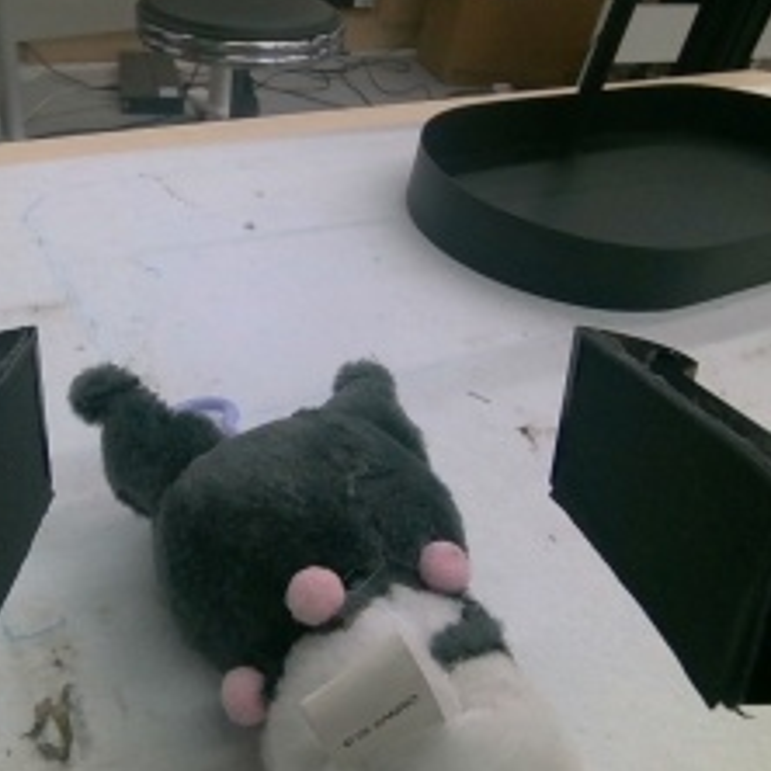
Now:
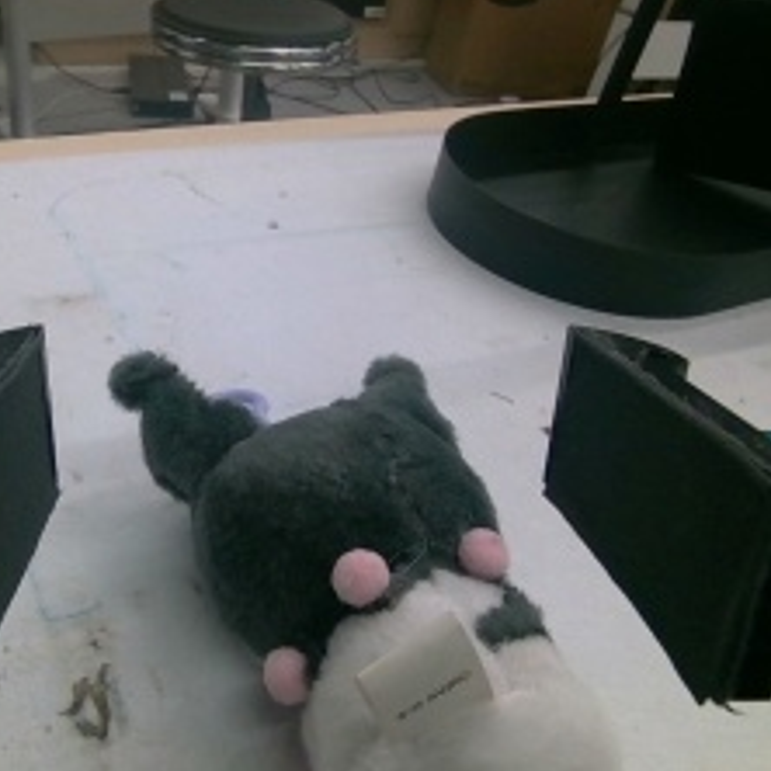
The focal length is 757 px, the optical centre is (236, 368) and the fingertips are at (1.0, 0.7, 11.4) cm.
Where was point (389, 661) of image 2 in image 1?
[335, 686]
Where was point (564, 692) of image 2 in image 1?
[521, 711]
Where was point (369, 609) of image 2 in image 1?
[324, 628]
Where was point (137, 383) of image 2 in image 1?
[96, 397]
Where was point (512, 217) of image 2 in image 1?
[487, 212]
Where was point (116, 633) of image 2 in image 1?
[80, 651]
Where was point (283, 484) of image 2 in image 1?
[238, 500]
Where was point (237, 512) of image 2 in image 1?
[193, 529]
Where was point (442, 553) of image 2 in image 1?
[401, 567]
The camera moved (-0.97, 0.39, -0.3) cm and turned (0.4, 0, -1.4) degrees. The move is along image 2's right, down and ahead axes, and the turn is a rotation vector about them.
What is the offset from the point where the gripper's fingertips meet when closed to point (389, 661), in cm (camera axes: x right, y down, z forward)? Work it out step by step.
Match in image 1: (335, 686)
Lens distortion: small
With the camera's turn undone = (335, 686) rotated by (-0.4, 0, 1.4) degrees = (327, 695)
Parallax in x = 327 - 389 = -62 px
Pixels from centre = 327 - 236 = 91 px
Depth = (focal length * move right - pixels from centre * move ahead) / parallax = (757 * (-0.97) - 91 * (-0.3)) / (-62) = (-734.29 - (-27.3)) / (-62) = -706.99 / (-62) = 11.4 cm
Right of the camera = (x - centre x) * depth / focal length = (389 - 236) * 11.4 / 757 = 2.3 cm
Down from the camera = (y - centre y) * depth / focal length = (661 - 368) * 11.4 / 757 = 4.4 cm
From the fingertips = (right, down, depth) - fingertips = (2.3, 4.4, 11.4) - (1.0, 0.7, 11.4) = (1.3, 3.7, 0.0) cm
Between the fingers? no
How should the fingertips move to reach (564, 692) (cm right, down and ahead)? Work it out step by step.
Match in image 1: (521, 711)
Lens distortion: small
With the camera's turn undone = (521, 711) rotated by (-0.4, 0, 1.4) degrees = (513, 724)
Parallax in x = 513 - 564 = -51 px
Pixels from centre = 513 - 236 = 277 px
Depth = (focal length * move right - pixels from centre * move ahead) / parallax = (757 * (-0.97) - 277 * (-0.3)) / (-51) = (-734.29 - (-83.1)) / (-51) = -651.19 / (-51) = 12.8 cm
Right of the camera = (x - centre x) * depth / focal length = (564 - 236) * 12.8 / 757 = 5.5 cm
Down from the camera = (y - centre y) * depth / focal length = (692 - 368) * 12.8 / 757 = 5.5 cm
From the fingertips = (right, down, depth) - fingertips = (5.5, 5.5, 12.8) - (1.0, 0.7, 11.4) = (4.5, 4.8, 1.4) cm
Between the fingers? no
